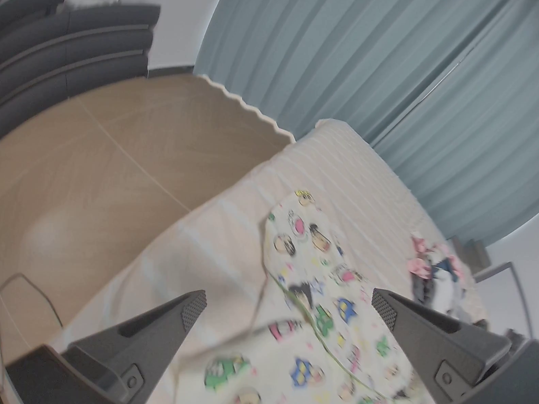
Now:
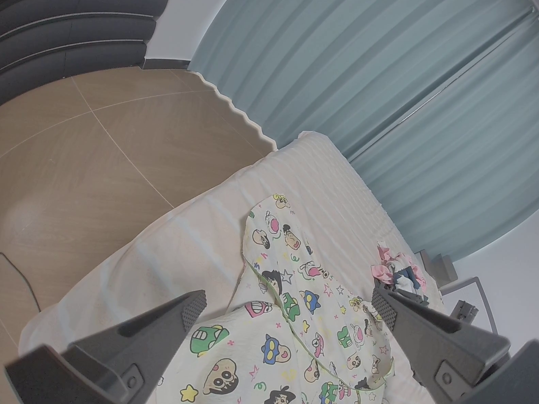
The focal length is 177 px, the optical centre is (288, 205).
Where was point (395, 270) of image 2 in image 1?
[433, 262]
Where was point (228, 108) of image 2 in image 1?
[239, 106]
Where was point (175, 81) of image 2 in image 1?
[183, 85]
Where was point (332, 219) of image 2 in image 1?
[361, 212]
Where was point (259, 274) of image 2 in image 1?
[285, 288]
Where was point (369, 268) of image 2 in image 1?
[405, 263]
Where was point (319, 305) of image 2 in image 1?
[354, 314]
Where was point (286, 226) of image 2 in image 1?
[313, 225]
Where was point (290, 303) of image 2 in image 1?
[322, 316]
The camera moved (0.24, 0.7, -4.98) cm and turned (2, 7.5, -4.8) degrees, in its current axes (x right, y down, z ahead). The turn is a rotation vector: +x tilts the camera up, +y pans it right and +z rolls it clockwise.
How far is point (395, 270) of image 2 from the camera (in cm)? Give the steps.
Match in image 1: (433, 262)
Lens distortion: too large to triangulate
Depth by eye ≈ 60.1 cm
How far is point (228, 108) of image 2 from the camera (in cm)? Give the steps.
Match in image 1: (239, 106)
Lens distortion: too large to triangulate
Depth by eye ≈ 134.6 cm
